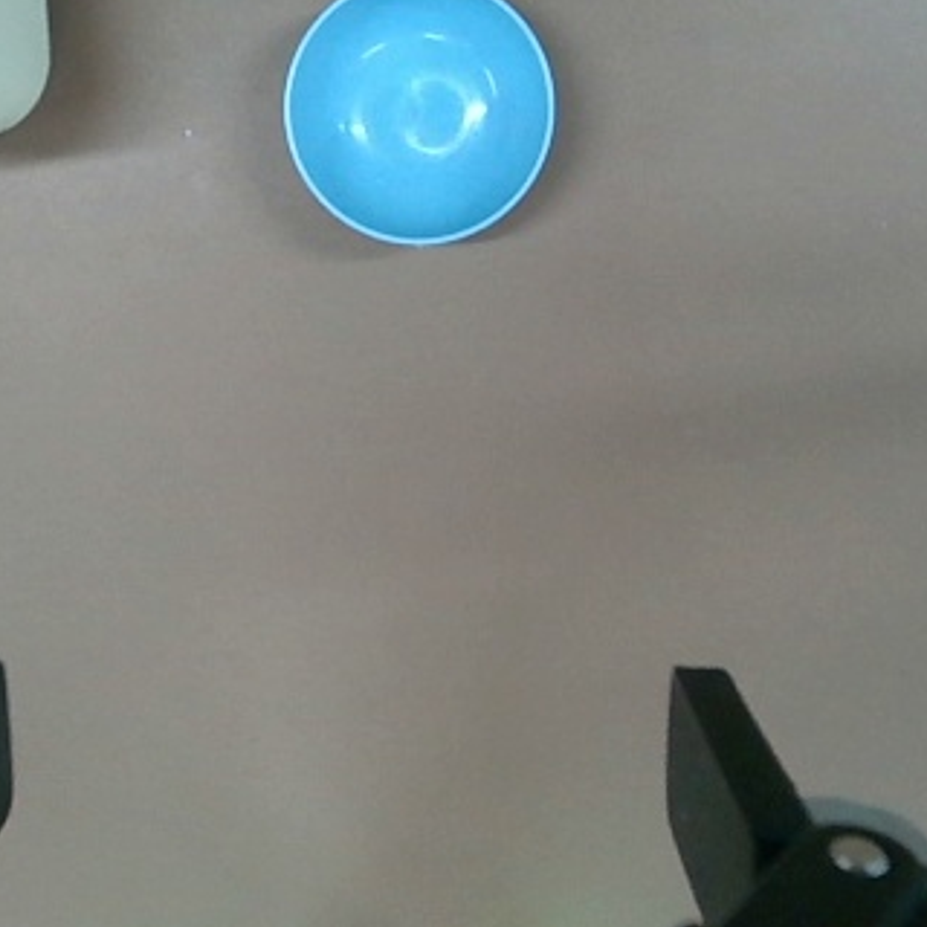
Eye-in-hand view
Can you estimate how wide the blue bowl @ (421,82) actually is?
13.8 centimetres
